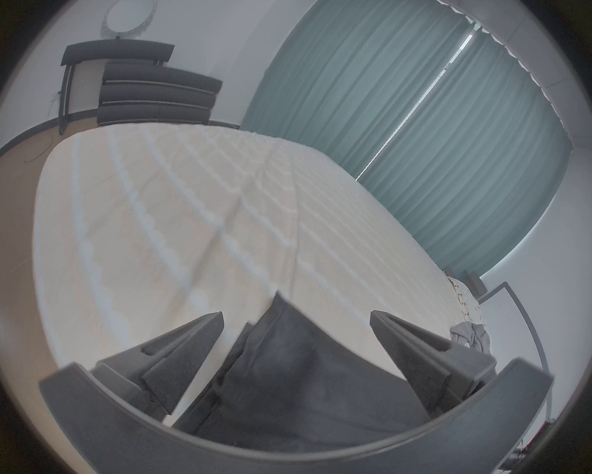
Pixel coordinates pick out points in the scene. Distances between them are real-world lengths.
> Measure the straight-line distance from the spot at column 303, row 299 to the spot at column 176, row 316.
Measured in 3D, the distance from the spot at column 303, row 299 to the spot at column 176, row 316 is 148 mm.
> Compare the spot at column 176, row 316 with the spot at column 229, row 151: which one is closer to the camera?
Of the spot at column 229, row 151 and the spot at column 176, row 316, the one nearer the lens is the spot at column 176, row 316.
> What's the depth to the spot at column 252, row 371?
The spot at column 252, row 371 lies at roughly 111 mm from the camera.
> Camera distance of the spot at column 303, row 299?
The distance from the camera to the spot at column 303, row 299 is 203 mm.
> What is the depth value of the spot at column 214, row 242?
The scene depth at the spot at column 214, row 242 is 182 mm.
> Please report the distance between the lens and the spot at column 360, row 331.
In this image, the depth of the spot at column 360, row 331 is roughly 214 mm.
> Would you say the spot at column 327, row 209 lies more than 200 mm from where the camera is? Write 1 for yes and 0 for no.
1
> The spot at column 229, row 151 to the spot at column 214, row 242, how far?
The segment joining the spot at column 229, row 151 and the spot at column 214, row 242 has a length of 300 mm.
